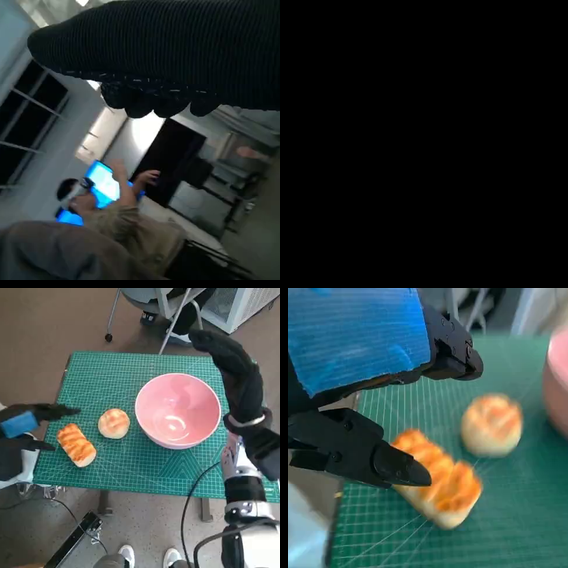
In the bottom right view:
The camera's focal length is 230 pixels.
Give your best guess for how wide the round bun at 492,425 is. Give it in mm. 74 millimeters.
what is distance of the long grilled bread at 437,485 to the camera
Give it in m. 0.20 meters.
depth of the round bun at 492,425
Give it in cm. 26 centimeters.
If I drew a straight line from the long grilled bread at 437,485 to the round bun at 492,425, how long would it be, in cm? 11 centimeters.
